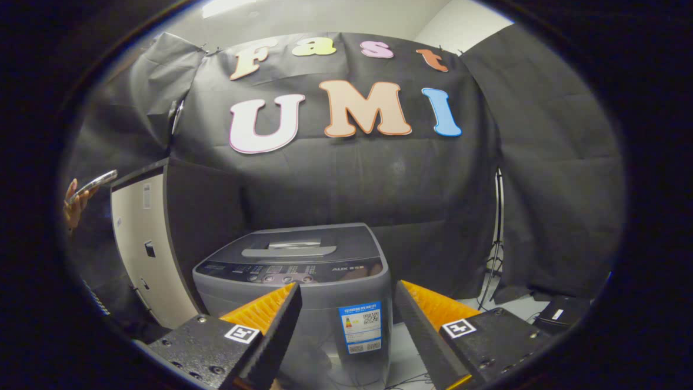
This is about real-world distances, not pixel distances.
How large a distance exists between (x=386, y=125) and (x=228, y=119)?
2.145 feet

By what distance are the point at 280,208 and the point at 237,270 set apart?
0.377 m

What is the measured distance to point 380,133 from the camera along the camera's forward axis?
0.698 m

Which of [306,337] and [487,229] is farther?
[487,229]

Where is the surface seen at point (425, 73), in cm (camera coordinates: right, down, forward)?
(41.3, -75.6, 76.9)

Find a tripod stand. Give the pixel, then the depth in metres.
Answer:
[498, 246], 0.803 metres

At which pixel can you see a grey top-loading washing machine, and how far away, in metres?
[322, 305], 0.222 metres

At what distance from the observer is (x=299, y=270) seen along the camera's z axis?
279mm

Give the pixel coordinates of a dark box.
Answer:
[563, 311]

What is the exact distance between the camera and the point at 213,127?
0.628 metres

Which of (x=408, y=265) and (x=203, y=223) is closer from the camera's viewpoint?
(x=203, y=223)

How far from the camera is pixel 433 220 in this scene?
711 mm

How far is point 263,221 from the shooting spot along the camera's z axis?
2.065ft

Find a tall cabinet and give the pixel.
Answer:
(145, 246)

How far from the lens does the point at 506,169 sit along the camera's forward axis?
0.748m

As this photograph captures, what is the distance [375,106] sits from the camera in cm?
70.5

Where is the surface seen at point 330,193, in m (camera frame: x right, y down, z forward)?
(-0.055, -0.007, 0.658)

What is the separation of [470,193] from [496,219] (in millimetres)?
308

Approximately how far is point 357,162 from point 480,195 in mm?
614

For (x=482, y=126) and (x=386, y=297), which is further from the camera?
(x=482, y=126)

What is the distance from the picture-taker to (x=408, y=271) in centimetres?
69.3
